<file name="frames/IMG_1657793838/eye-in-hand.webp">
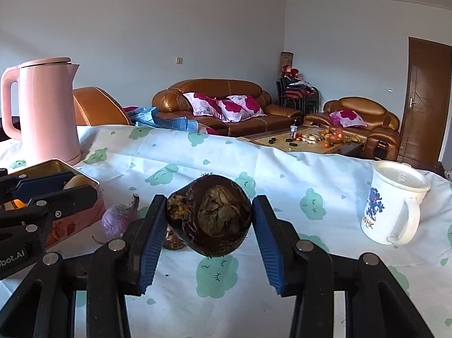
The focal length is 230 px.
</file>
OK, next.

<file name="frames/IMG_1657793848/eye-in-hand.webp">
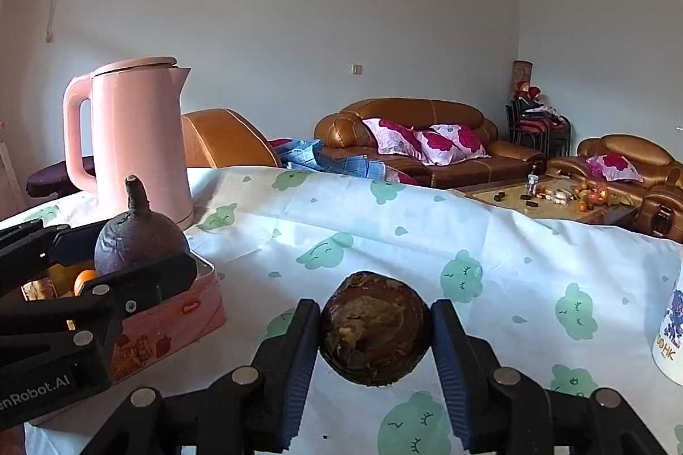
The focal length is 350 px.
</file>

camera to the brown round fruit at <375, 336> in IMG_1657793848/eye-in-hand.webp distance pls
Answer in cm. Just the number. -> 10.4
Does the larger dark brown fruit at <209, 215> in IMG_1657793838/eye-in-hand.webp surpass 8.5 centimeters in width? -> No.
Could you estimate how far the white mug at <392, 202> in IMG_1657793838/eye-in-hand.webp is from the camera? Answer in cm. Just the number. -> 21.3
